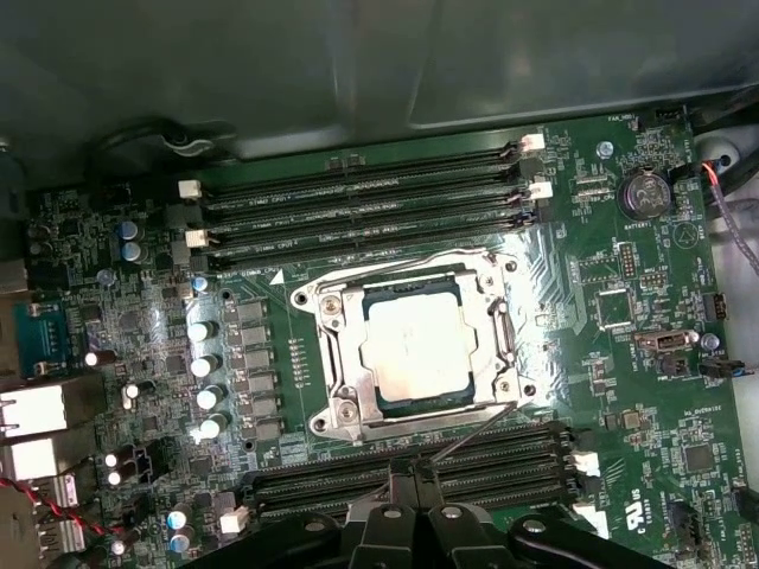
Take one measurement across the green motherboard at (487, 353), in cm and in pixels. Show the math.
Real span: about 27.9 cm
Edges: (105, 381), (724, 337)
Apparent span = sqrt((724 - 105)^2 + (381 - 337)^2) = 621 px
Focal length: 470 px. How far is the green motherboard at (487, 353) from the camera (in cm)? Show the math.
Depth = focal length * real span / apparent span = 470 * 27.9 / 621 = 21.1 cm
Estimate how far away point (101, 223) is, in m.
0.202
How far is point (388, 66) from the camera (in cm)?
14.8
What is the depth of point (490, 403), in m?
0.203
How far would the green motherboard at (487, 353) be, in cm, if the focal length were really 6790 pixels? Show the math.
Depth = focal length * real span / apparent span = 6790 * 27.9 / 621 = 305.1 cm
